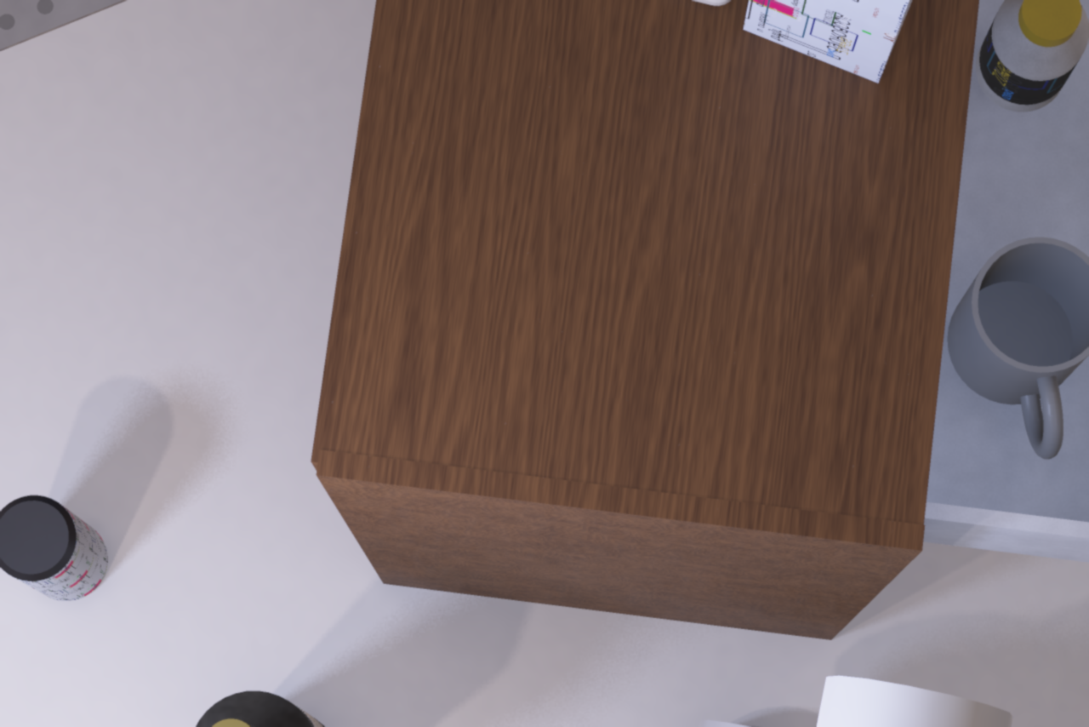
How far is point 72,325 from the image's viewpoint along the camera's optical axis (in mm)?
1990

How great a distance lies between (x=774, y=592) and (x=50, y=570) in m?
0.447

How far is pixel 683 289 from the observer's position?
4.798 ft

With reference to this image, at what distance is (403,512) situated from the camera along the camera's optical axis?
61.24 inches

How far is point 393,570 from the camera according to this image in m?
1.864

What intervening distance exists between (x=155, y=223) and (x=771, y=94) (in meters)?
0.642

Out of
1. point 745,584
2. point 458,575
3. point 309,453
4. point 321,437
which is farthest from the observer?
point 309,453

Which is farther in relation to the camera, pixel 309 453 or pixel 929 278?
pixel 309 453

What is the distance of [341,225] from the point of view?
2000 millimetres

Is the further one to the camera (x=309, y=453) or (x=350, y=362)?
(x=309, y=453)

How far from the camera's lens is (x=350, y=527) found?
165.4 centimetres

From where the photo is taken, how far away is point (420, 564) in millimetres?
1807

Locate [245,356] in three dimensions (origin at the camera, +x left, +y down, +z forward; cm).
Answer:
(19.7, -0.5, 198.5)

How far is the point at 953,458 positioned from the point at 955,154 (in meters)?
0.181

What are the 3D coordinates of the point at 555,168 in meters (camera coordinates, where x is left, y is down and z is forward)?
(-0.006, -0.096, 1.474)

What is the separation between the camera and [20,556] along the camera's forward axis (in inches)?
72.00

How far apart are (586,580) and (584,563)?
0.091 metres
